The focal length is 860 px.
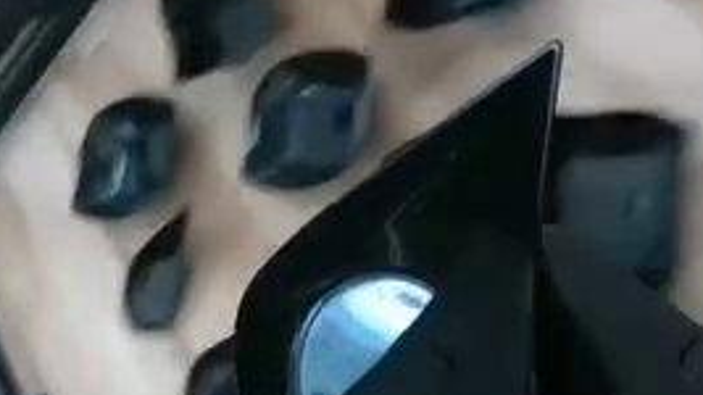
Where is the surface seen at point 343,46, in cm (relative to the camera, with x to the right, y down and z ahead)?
(-0.4, -9.5, 53.5)

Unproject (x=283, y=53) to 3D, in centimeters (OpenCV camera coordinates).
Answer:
(-4.3, -9.4, 56.3)

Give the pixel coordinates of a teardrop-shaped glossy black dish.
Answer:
(356,325)

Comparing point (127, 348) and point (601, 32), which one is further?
point (127, 348)

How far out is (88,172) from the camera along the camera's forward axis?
63.8 centimetres

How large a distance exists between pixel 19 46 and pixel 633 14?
1.635 ft

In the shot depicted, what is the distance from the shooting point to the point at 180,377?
0.570 metres

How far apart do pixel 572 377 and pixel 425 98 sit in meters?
0.421

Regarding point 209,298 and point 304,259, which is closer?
point 304,259

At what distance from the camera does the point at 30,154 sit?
69.9 cm

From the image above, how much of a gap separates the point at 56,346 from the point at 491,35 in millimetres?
380

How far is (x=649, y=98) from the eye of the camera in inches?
16.49

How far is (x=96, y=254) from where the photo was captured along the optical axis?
63.4cm

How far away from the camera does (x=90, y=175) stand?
2.083ft

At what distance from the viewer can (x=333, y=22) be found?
54.4 centimetres

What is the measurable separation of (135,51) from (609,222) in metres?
0.395

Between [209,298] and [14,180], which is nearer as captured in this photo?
[209,298]

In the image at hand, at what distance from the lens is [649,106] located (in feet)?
1.372
